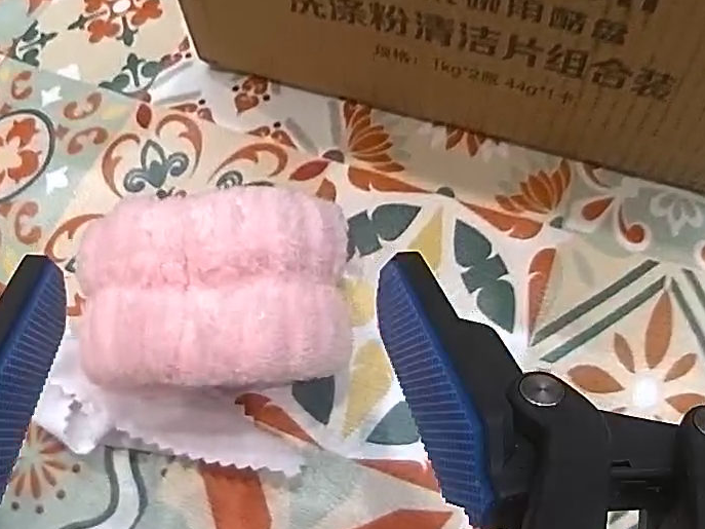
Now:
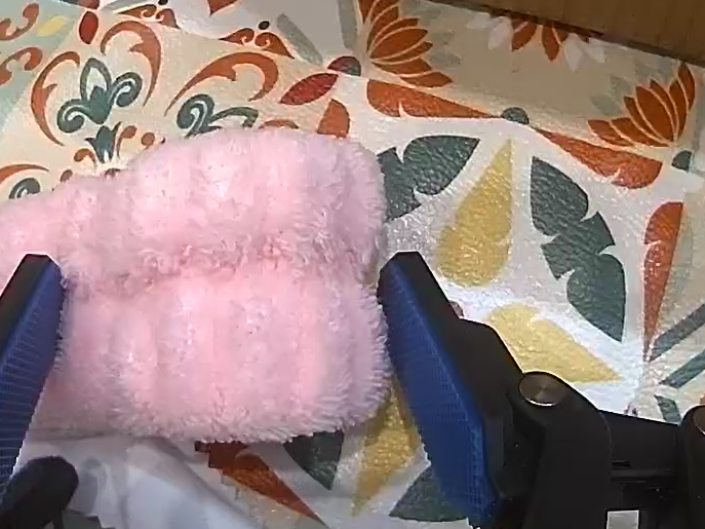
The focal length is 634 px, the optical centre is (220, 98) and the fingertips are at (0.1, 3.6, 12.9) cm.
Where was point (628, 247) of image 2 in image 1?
[518, 275]
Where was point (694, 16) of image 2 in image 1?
[567, 130]
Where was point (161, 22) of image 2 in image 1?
[201, 117]
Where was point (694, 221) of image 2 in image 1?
[563, 260]
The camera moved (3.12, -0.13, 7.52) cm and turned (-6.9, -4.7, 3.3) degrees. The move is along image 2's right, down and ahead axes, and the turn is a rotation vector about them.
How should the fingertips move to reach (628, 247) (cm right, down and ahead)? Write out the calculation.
In image 1: (518, 275)
Lens distortion: large, but it mostly cancels out here
Corrected for the turn = (518, 275) rotated by (6.9, 4.7, -3.3) degrees = (584, 182)
Shift in y = 182 - 247 = -65 px
Pixels from centre = 182 - 98 = 84 px
Depth = (focal length * move down - pixels from centre * move ahead) / shift = (634 * (-0.13) - 84 * 7.52) / (-65) = (-82.42 - 631.68) / (-65) = -714.1 / (-65) = 11.0 cm
Right of the camera: about 8.5 cm
Down from the camera: about 3.1 cm
From the fingertips = (right, down, depth) - fingertips = (8.5, 3.1, 11.0) - (0.1, 3.6, 12.9) = (8.4, -0.5, -1.9) cm
Between the fingers? no
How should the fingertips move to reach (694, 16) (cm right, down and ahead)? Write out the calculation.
In image 1: (567, 130)
Lens distortion: too large to triangulate
Estimated depth: about 11.2 cm
Right of the camera: about 10.6 cm
Down from the camera: about -1.8 cm
From the fingertips = (right, down, depth) - fingertips = (10.6, -1.8, 11.2) - (0.1, 3.6, 12.9) = (10.5, -5.4, -1.7) cm
Between the fingers? no
